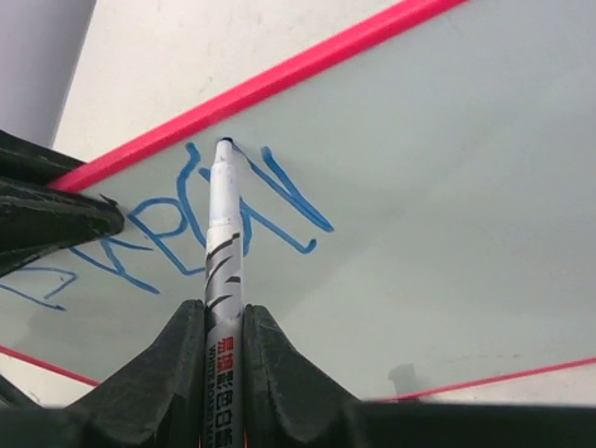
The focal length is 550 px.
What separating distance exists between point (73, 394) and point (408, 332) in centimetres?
41.9

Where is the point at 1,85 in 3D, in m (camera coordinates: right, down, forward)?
(-0.341, -0.161, 0.598)

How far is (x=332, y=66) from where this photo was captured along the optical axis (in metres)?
0.146

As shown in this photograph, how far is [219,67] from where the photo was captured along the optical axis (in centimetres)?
52.4

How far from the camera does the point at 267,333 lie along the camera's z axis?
0.114 m

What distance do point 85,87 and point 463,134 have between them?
53.3cm

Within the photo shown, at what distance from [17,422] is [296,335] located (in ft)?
0.848

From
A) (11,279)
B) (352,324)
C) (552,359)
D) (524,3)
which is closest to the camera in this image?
(524,3)

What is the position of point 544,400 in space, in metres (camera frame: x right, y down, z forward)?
(0.162, 0.117, 0.376)

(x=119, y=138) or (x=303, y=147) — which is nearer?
(x=303, y=147)

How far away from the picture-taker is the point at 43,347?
0.894 feet

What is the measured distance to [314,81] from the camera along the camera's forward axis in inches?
5.87

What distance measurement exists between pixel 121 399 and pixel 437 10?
0.114 metres

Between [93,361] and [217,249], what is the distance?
191 mm

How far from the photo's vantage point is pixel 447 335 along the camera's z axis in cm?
30.9

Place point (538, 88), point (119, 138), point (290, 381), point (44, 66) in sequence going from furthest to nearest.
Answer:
point (44, 66) → point (119, 138) → point (538, 88) → point (290, 381)

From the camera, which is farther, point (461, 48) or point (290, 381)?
point (461, 48)

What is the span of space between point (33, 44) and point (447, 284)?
57.7cm

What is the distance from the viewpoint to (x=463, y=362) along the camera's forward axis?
34.8 centimetres

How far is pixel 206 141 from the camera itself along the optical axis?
164mm

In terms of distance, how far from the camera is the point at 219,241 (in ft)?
0.472

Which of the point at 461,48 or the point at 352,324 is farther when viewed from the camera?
the point at 352,324

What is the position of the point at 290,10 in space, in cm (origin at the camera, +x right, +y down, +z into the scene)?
(-0.8, -19.0, 49.7)
